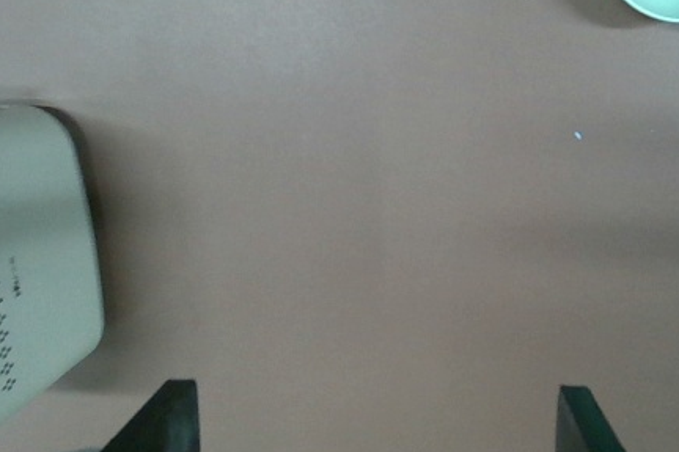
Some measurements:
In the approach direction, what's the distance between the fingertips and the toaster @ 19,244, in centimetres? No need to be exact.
30
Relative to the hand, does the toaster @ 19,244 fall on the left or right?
left
